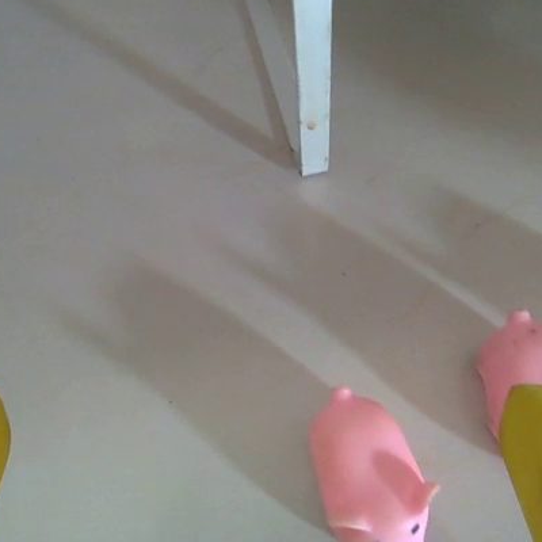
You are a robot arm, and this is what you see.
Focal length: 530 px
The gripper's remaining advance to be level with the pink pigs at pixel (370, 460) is 0.036 metres.
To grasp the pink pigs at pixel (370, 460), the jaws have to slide right.
